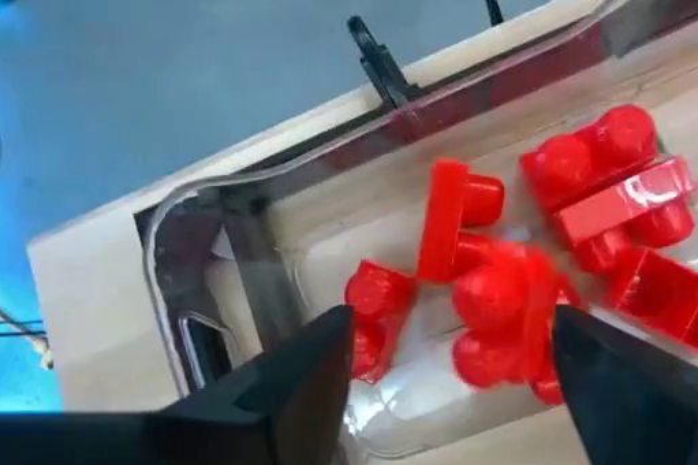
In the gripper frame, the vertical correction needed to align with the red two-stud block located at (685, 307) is 3.7 centimetres down.
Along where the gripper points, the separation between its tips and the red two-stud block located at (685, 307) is 8.3 centimetres.
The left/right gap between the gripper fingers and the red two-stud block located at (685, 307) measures 11.1 centimetres to the right.
